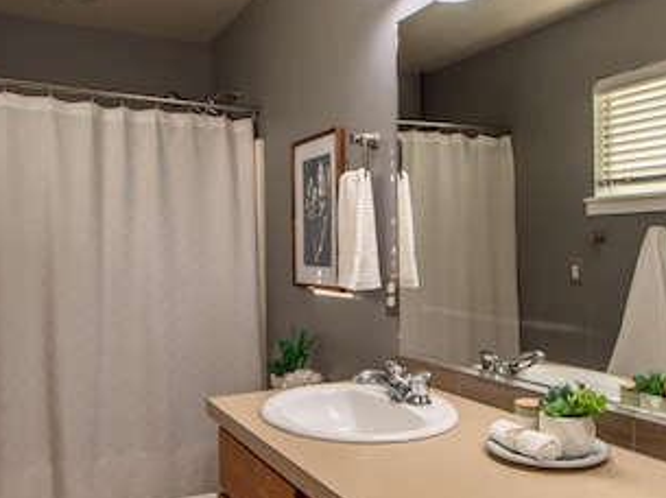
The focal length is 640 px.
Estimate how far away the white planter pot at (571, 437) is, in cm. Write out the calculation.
Edge pixels: (538, 429), (596, 429)
Physical size ≈ 10.1 cm
Size in pixels = 596 − 538 = 58 px
Depth = focal length × physical size / size in pixels = 640 × 10.1 / 58 = 111.4 cm
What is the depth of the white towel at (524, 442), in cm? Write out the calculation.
Edge pixels: (488, 428), (561, 453)
Physical size ≈ 13.6 cm
Size in pixels = √((561 − 488)² + (453 − 428)²) = 77 px
Depth = focal length × physical size / size in pixels = 640 × 13.6 / 77 = 113.0 cm
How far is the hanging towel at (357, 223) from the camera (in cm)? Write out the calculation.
Edge pixels: (352, 170), (360, 291)
Physical size ≈ 37.0 cm
Size in pixels = √((360 − 352)² + (291 − 170)²) = 121 px
Depth = focal length × physical size / size in pixels = 640 × 37.0 / 121 = 195.7 cm
